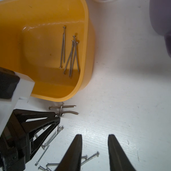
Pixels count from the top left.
Question: Depth of the spot at (71, 51) from the viewer?
Answer: ~0.215 m.

Question: Depth of the spot at (66, 158) from the viewer?
Answer: ~0.067 m.

Question: Depth of the spot at (42, 106) from the viewer?
Answer: ~0.263 m.

Question: Depth of the spot at (18, 87) from the viewer?
Answer: ~0.125 m.

Question: Depth of the spot at (154, 154) from the viewer?
Answer: ~0.162 m.

Question: Depth of the spot at (60, 8) from the viewer?
Answer: ~0.187 m.

